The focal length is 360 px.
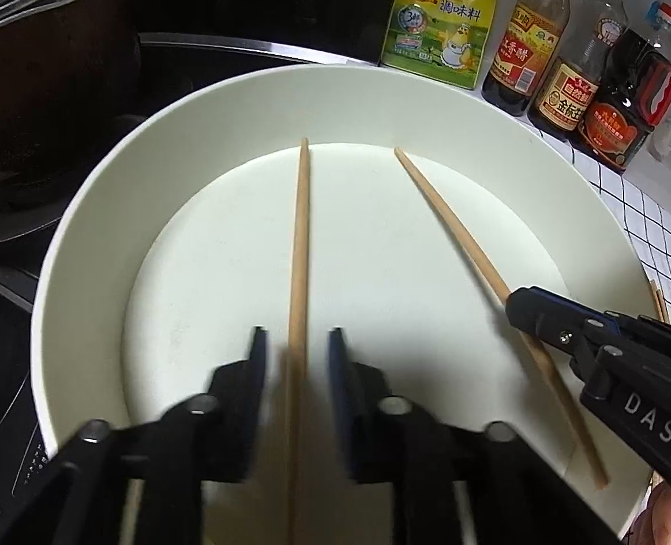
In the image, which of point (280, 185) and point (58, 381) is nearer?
point (58, 381)

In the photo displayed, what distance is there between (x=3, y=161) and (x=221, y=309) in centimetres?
15.0

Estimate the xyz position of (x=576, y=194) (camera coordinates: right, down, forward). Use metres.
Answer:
(0.158, -0.047, 0.187)

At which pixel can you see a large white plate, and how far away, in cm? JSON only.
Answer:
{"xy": [79, 231], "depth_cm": 10.9}

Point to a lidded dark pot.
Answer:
(9, 57)

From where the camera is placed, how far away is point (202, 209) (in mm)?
185

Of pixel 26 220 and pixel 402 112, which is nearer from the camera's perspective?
pixel 26 220

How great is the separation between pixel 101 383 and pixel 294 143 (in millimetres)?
180

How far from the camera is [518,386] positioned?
0.162 metres

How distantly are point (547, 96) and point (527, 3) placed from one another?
11.9 centimetres

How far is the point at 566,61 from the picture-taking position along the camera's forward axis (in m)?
0.296

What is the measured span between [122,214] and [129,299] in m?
0.042

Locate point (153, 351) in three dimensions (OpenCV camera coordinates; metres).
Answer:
(-0.080, 0.037, 0.140)

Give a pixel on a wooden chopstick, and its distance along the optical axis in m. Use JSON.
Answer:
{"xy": [301, 220], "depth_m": 0.190}

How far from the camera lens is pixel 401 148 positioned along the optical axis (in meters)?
0.237

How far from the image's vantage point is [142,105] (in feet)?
0.606

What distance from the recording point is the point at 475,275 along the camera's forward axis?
194 millimetres

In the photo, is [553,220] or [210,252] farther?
[553,220]

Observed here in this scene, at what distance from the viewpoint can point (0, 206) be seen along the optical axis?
5.34 inches

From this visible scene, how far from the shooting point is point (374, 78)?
0.655 feet
